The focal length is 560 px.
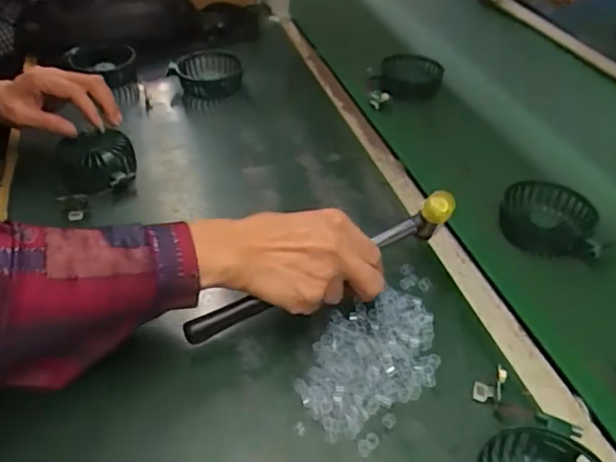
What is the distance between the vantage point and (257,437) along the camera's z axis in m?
0.398

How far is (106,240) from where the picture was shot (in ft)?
1.262

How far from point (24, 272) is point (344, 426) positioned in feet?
0.789

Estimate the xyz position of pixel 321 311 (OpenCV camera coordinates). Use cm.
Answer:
(1.1, 6.7, 47.0)

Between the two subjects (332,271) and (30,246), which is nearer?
(30,246)

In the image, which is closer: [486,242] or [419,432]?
[419,432]

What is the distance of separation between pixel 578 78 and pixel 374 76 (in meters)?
0.328

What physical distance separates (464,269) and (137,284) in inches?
12.23

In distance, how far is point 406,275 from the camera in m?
0.509

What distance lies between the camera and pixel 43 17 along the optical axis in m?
0.938

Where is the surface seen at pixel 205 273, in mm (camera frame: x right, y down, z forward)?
(-78, 32, 420)

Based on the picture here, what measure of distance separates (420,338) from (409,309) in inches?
1.17

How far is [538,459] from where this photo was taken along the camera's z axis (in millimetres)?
385

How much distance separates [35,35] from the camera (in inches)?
39.04

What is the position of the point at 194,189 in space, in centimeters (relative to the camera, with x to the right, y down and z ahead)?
(-12.7, -4.6, 61.8)

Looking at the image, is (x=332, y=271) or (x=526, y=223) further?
(x=526, y=223)

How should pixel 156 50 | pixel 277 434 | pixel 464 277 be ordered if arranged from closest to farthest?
pixel 277 434, pixel 464 277, pixel 156 50

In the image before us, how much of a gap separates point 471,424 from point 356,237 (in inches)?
6.21

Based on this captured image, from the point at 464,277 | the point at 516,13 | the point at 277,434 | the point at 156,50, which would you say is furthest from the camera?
the point at 516,13

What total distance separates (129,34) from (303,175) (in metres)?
0.458

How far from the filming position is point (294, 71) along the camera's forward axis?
82.1 cm

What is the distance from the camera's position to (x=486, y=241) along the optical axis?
64.0 cm

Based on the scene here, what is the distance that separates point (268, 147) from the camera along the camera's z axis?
674 mm
